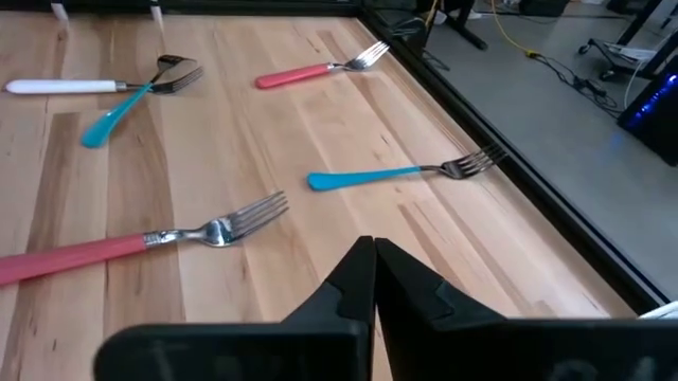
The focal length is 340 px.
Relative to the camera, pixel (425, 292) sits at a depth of 6.8 centimeters.
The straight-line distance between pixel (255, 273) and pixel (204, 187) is 9.1 centimeters.
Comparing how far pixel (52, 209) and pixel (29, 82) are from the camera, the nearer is pixel (52, 209).
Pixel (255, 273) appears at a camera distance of 23.8 centimeters.
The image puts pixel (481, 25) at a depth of 333.6 centimeters.
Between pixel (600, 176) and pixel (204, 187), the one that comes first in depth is pixel (204, 187).
